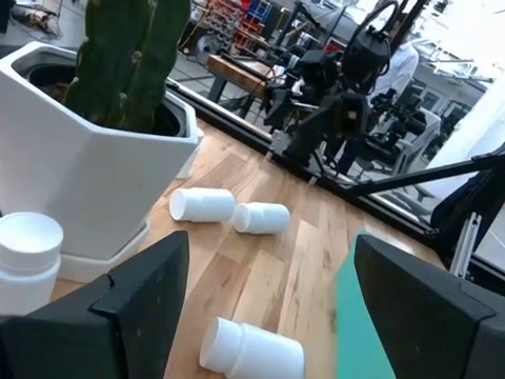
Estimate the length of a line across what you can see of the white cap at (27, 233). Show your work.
Physical size: about 3.5 cm
Opposite edges: (21, 271), (31, 213)
Apparent size = sqrt((31 - 21)^2 + (271 - 213)^2) = 59 px
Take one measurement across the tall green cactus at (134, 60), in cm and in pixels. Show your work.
Physical size: about 5.9 cm
Opposite edges: (80, 47), (171, 69)
Apparent size = sqrt((171 - 80)^2 + (69 - 47)^2) = 94 px
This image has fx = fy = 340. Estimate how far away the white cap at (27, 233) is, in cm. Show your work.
Distance from the camera = focal length * physical size / apparent size = 340 * 3.5 / 59 = 20.2 cm
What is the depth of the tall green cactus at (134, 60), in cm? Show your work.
Distance from the camera = focal length * physical size / apparent size = 340 * 5.9 / 94 = 21.3 cm
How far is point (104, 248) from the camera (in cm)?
25.5
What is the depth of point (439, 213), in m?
0.79
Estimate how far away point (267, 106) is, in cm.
62.7
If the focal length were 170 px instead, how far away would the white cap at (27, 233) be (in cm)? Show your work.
Distance from the camera = focal length * physical size / apparent size = 170 * 3.5 / 59 = 10.1 cm
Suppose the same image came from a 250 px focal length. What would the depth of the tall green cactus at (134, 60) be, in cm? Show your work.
Distance from the camera = focal length * physical size / apparent size = 250 * 5.9 / 94 = 15.7 cm
